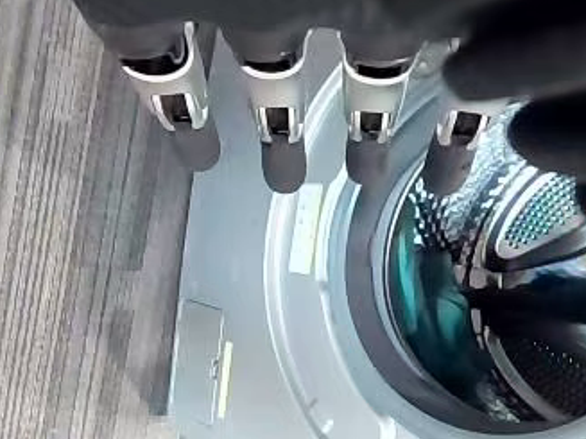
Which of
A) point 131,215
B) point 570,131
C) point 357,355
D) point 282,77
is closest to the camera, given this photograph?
point 570,131

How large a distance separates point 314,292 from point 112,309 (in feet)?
0.86

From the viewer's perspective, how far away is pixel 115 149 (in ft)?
2.20

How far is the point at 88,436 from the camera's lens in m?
0.69

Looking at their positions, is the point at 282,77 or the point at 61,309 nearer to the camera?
the point at 282,77

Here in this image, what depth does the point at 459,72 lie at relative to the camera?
75 mm

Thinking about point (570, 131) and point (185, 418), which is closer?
point (570, 131)

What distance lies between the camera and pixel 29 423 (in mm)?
650

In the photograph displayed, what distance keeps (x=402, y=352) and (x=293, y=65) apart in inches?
15.93

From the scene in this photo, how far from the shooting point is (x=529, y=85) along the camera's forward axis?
66 millimetres

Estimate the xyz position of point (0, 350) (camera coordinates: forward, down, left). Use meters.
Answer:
(0.626, 0.140, 0.305)

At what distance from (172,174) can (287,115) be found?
57.3 centimetres

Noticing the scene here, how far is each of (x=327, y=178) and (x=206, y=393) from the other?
0.33m

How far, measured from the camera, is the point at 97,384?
690 millimetres

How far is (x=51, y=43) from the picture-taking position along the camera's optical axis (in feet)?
2.04

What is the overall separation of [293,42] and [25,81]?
0.57 meters

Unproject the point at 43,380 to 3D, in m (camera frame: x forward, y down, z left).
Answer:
(0.654, 0.183, 0.275)

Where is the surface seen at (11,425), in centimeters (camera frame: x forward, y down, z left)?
(64.0, 22.7, 30.3)

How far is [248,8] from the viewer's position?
0.294 feet

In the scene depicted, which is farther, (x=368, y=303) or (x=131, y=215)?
(x=131, y=215)

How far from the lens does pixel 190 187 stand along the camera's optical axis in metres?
0.73

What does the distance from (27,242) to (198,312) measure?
0.21m

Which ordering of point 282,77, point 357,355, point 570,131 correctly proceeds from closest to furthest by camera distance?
1. point 570,131
2. point 282,77
3. point 357,355
